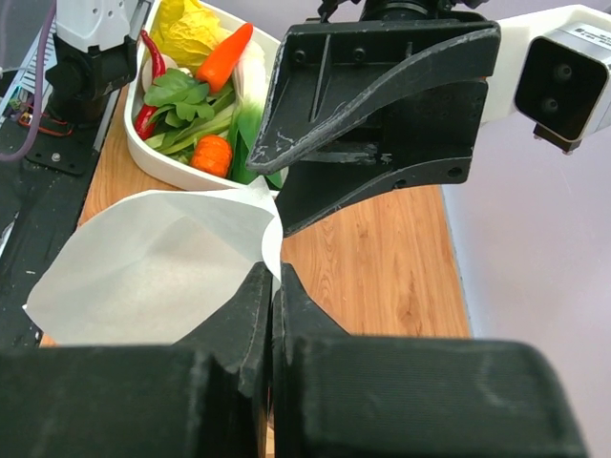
If you stretched a string from the spot at (153,262) straight to the spot at (351,393), how long would it be? No need to be exact. Say it as you would aloud.
Answer:
Six inches.
What's the distance to the spot at (396,254) from the camera position? No need to be exact. Say it as you would aloud.
Answer:
Thirty-one inches.
What's the as-the-crow-flies distance from the spot at (296,149) to the spot at (20,298)? No need to be exact. Say it as you would aloud.
Answer:
Sixteen inches.
